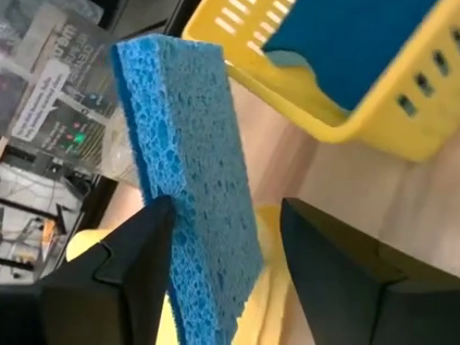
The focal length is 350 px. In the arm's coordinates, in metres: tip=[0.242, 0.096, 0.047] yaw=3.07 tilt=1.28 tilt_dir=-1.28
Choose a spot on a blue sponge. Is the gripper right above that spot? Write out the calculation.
Blue sponge: pixel (186, 186)
Going straight down, the gripper lands at: (347, 271)
Gap right in the picture ≈ -0.006 m
Gap up in the picture ≈ 0.008 m
Picture right, in the arm's axes = (cos(yaw), sin(yaw)) = (cos(3.07), sin(3.07)) = (-0.997, 0.072)
Picture up, in the arm's axes = (-sin(yaw), cos(yaw)) = (-0.072, -0.997)
Move = gap right * picture right + gap up * picture up = -0.006 * (-0.997, 0.072) + 0.008 * (-0.072, -0.997) = (0.005, -0.008) m
Goal = tip + move = (0.242, 0.096) + (0.005, -0.008) = (0.247, 0.088) m
Length of the move = sqrt(0.005^2 + (-0.008)^2) = 0.009 m
Lined up (within 0.02 m)? 0.009 < 0.02, so yes
